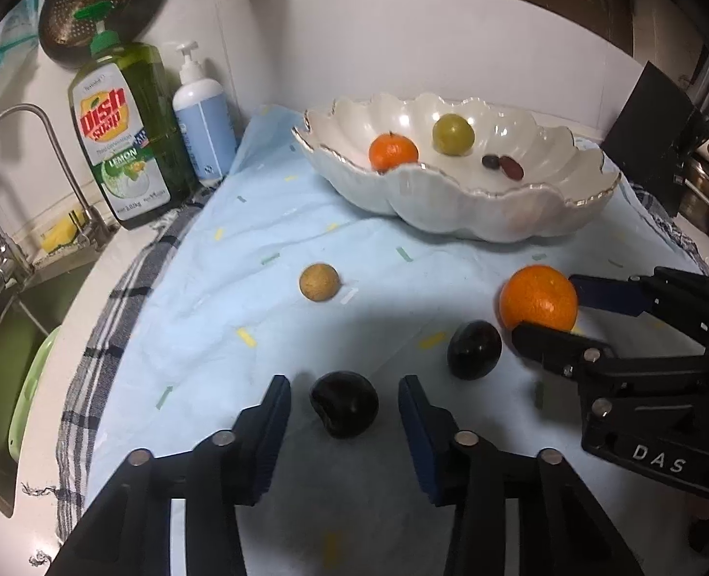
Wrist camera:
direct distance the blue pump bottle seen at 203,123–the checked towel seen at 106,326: 8.9 in
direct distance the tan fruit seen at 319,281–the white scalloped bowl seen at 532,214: 4.9 in
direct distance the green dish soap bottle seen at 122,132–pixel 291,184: 7.7 in
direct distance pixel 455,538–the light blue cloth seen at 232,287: 7.1 in
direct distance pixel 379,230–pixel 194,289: 5.4 in
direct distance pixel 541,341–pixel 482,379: 1.4 in
